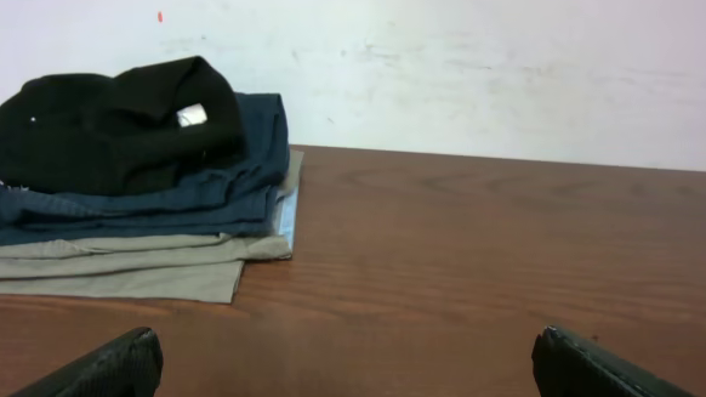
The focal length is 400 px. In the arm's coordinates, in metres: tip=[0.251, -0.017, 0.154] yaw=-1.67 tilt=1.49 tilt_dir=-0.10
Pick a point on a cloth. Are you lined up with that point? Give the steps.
Cloth: at (86, 136)
Where the gripper would land if lowered vertically: below the image
Error right in the image ≈ -0.239 m
Error up in the image ≈ 0.280 m
Image right, in the arm's axes = (cos(yaw), sin(yaw)) = (cos(-1.67), sin(-1.67)) = (-0.099, -0.995)
Image up, in the arm's axes = (-sin(yaw), cos(yaw)) = (0.995, -0.099)
Move = error right · image right + error up · image up = -0.239 · (-0.099, -0.995) + 0.280 · (0.995, -0.099) = (0.302, 0.210) m
Goal = tip + move = (0.251, -0.017) + (0.302, 0.210) = (0.553, 0.193) m
Length of the move = √(0.302² + 0.210²) = 0.368 m
Lined up (within 0.02 m)? 0.368 ≥ 0.02, so no
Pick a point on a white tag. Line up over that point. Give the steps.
White tag: at (192, 115)
Where the gripper would land if lowered vertically: below the image
Error right in the image ≈ -0.163 m
Error up in the image ≈ 0.345 m
Image right, in the arm's axes = (cos(yaw), sin(yaw)) = (cos(-1.67), sin(-1.67)) = (-0.099, -0.995)
Image up, in the arm's axes = (-sin(yaw), cos(yaw)) = (0.995, -0.099)
Move = error right · image right + error up · image up = -0.163 · (-0.099, -0.995) + 0.345 · (0.995, -0.099) = (0.359, 0.128) m
Goal = tip + move = (0.251, -0.017) + (0.359, 0.128) = (0.610, 0.111) m
Length of the move = √(0.359² + 0.128²) = 0.381 m
Lined up before the move (within 0.02 m)? 0.381 ≥ 0.02, so no
